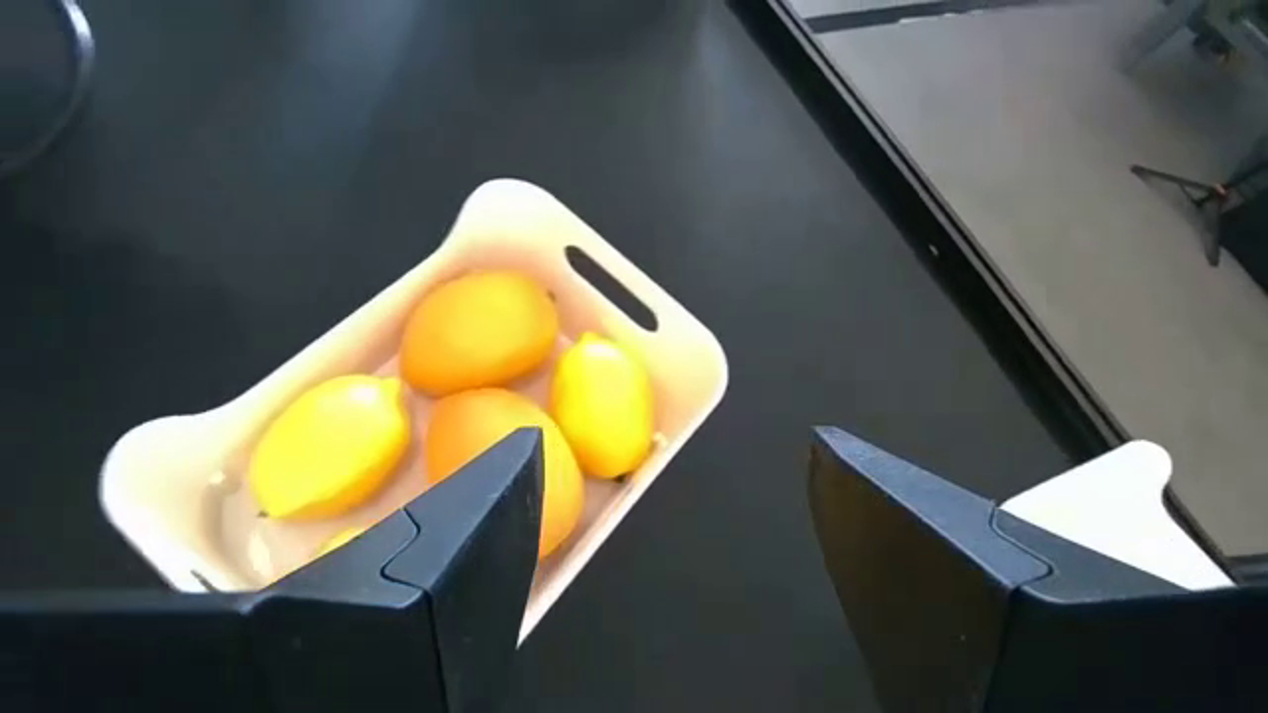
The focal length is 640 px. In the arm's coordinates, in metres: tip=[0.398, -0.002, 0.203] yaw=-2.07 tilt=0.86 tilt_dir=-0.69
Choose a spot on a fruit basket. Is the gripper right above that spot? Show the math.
Fruit basket: at (149, 466)
Where the gripper would land: (559, 607)
Gap right in the image ~ -0.147 m
Gap up in the image ~ 0.031 m
Image right, in the arm's axes = (cos(yaw), sin(yaw)) = (cos(-2.07), sin(-2.07)) = (-0.479, -0.878)
Image up, in the arm's axes = (-sin(yaw), cos(yaw)) = (0.878, -0.479)
Move = gap right * image right + gap up * image up = -0.147 * (-0.479, -0.878) + 0.031 * (0.878, -0.479) = (0.098, 0.114) m
Target = tip + move = (0.398, -0.002) + (0.098, 0.114) = (0.496, 0.112) m
Distance to move = sqrt(0.098**2 + 0.114**2) = 0.150 m
Lined up (within 0.02 m)? 0.150 >= 0.02, so no
